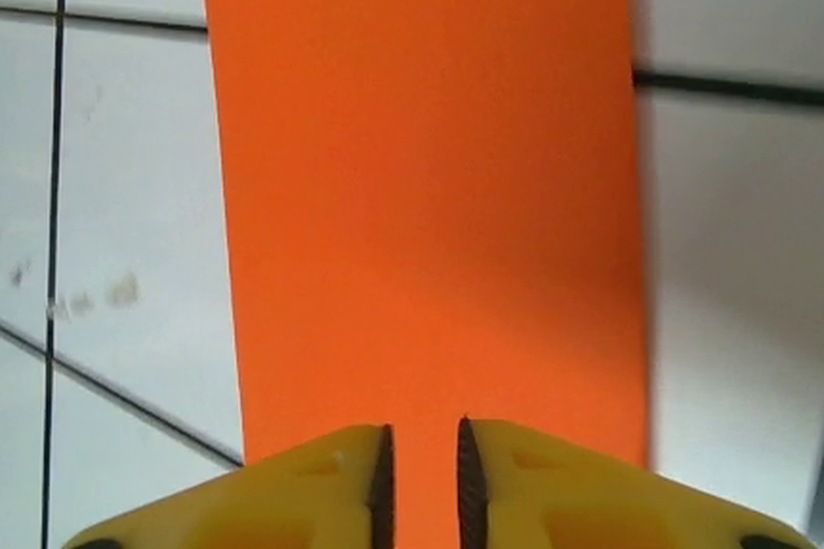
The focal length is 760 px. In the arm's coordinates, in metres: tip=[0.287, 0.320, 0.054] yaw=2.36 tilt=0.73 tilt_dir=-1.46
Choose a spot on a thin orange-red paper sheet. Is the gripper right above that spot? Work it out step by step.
Thin orange-red paper sheet: pixel (422, 65)
Where the gripper would land: (572, 376)
Error right in the picture ≈ -0.027 m
Error up in the picture ≈ 0.055 m
Picture right, in the arm's axes = (cos(yaw), sin(yaw)) = (cos(2.36), sin(2.36)) = (-0.710, 0.704)
Picture up, in the arm's axes = (-sin(yaw), cos(yaw)) = (-0.704, -0.710)
Move = error right * picture right + error up * picture up = -0.027 * (-0.710, 0.704) + 0.055 * (-0.704, -0.710) = (-0.020, -0.058) m
New position = tip + move = (0.287, 0.320) + (-0.020, -0.058) = (0.267, 0.262) m
Length of the move = sqrt((-0.020)^2 + (-0.058)^2) = 0.061 m
Lined up (within 0.02 m)? 0.061 >= 0.02, so no
